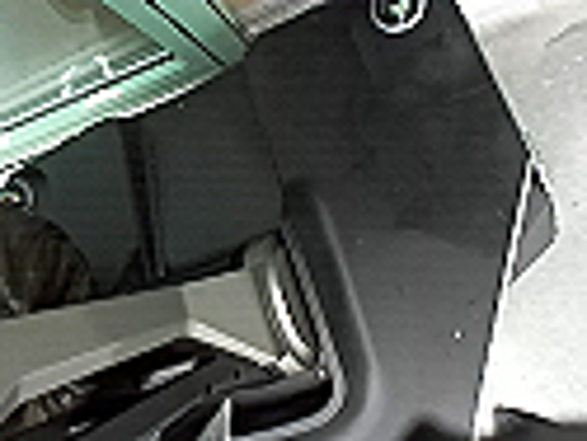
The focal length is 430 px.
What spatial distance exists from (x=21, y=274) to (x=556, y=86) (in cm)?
69.9

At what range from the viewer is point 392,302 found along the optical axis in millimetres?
382

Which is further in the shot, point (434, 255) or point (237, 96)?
point (237, 96)

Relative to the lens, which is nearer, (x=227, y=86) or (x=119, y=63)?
(x=227, y=86)

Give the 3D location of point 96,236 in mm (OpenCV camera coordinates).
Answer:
(-247, 21, 538)

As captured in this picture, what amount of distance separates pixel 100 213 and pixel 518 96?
617 mm

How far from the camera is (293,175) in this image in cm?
44.2

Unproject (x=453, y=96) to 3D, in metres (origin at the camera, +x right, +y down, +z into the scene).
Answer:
(0.151, -0.118, 0.397)

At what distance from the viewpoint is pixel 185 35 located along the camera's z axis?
0.690 meters

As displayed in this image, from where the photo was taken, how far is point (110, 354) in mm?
202

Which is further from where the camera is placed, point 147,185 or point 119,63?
point 119,63

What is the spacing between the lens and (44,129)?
3.022ft

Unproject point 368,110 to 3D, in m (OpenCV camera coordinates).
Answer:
(0.076, -0.112, 0.427)

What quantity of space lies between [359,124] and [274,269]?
179 millimetres

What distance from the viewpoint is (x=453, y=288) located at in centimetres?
36.6

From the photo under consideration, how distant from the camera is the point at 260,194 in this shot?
477 mm

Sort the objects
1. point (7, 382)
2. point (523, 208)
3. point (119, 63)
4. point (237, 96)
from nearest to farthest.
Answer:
point (7, 382), point (523, 208), point (237, 96), point (119, 63)

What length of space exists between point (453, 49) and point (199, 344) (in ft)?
1.155

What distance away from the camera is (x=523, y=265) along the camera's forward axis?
0.377 meters

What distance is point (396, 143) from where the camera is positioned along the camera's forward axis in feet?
1.350

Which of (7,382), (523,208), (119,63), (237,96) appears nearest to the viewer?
(7,382)

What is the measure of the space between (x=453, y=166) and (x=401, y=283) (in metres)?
0.119

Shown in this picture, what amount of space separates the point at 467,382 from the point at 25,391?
0.313 m
